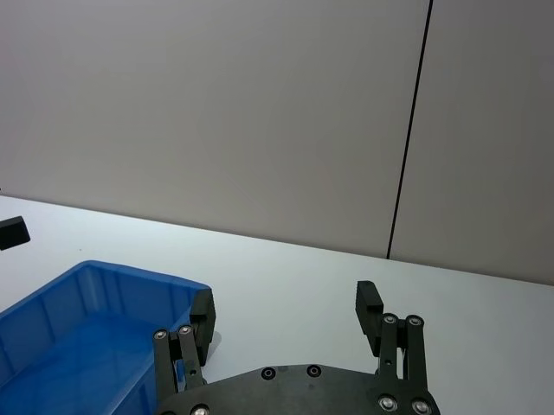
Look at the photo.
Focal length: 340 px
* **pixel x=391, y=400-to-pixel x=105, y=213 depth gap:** 625 mm
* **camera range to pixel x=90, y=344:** 386 mm
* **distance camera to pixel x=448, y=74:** 462 mm
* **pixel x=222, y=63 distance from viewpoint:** 551 mm
